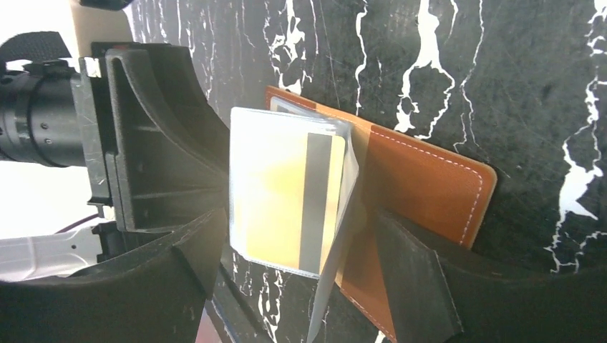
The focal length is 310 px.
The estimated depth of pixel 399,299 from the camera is 0.113 m.
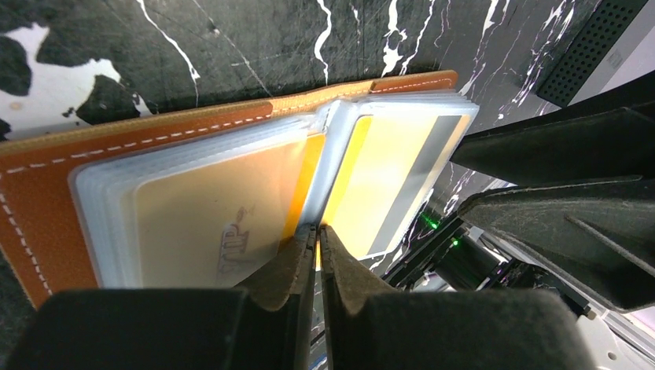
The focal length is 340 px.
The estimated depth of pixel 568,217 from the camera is 0.125 m.
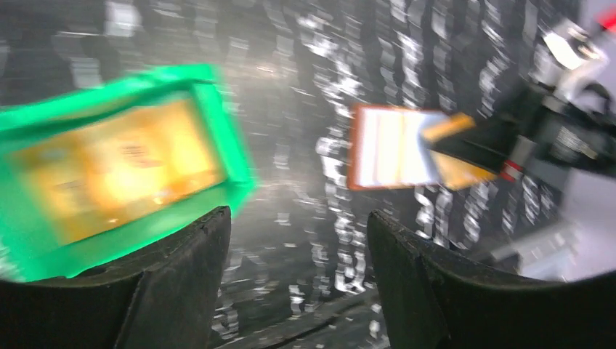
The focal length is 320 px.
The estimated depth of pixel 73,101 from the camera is 0.201 m.
